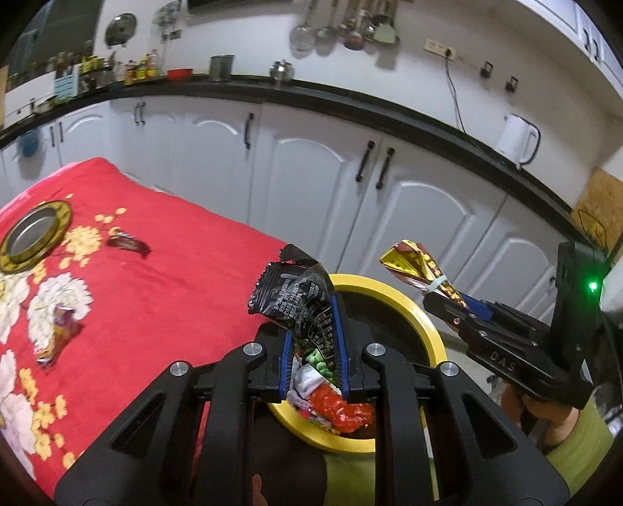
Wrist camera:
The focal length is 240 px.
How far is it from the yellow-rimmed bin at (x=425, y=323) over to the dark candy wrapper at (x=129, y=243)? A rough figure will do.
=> Around 45cm
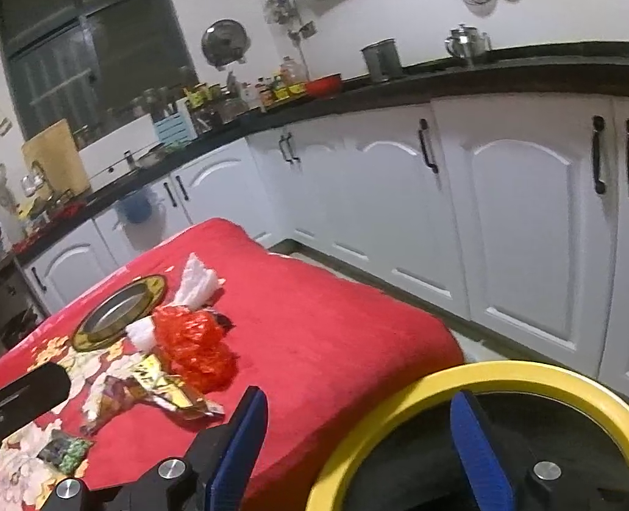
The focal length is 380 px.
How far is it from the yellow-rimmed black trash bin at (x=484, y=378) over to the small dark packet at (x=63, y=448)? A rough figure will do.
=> Around 42cm
